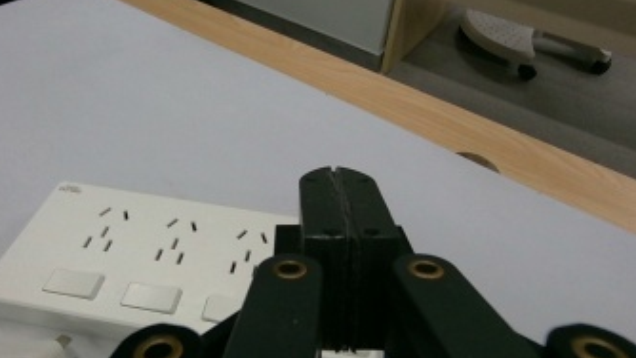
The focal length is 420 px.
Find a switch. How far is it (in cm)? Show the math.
Position in the image: (151, 298)
Opposite edges: (125, 296), (178, 300)
Apparent size = sqrt((178 - 125)**2 + (300 - 296)**2) = 53 px
Actual size ~ 2.9 cm
Depth = focal length * actual size / apparent size = 420 * 2.9 / 53 = 23.0 cm
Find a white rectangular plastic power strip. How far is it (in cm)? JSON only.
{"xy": [122, 261], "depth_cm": 23.3}
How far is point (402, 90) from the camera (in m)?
0.447
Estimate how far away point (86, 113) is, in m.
0.361
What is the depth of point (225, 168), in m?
0.322
